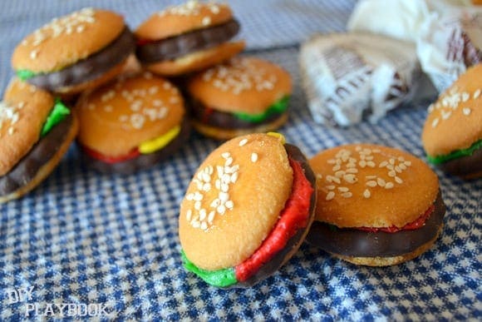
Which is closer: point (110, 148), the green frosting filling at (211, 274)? green frosting filling at (211, 274)
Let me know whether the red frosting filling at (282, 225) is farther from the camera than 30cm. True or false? false
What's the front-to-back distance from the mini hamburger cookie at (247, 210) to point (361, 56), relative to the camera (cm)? 9.1
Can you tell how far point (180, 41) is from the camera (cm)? 24.6
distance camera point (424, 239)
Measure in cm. 18.8
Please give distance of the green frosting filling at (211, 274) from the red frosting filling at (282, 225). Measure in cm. 2.4
